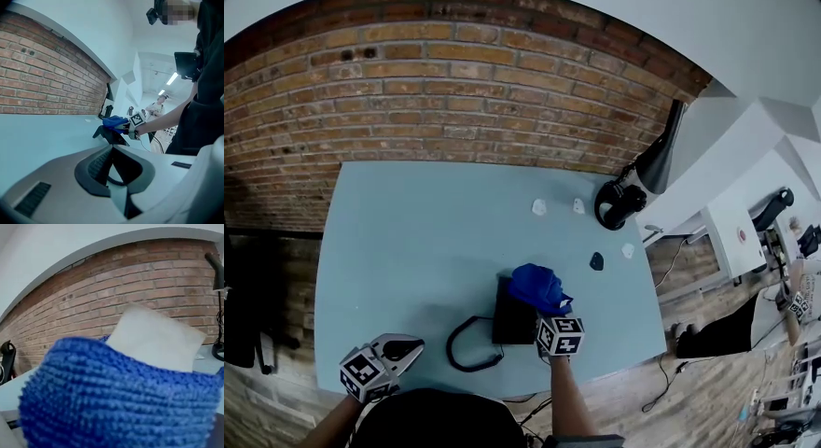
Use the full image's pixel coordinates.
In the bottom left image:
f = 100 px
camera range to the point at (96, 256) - 23.0 in
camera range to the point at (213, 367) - 8.6 in
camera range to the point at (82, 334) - 28.2 in
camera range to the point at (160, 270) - 18.2 in
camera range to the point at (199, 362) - 10.9 in
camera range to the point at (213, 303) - 14.7 in
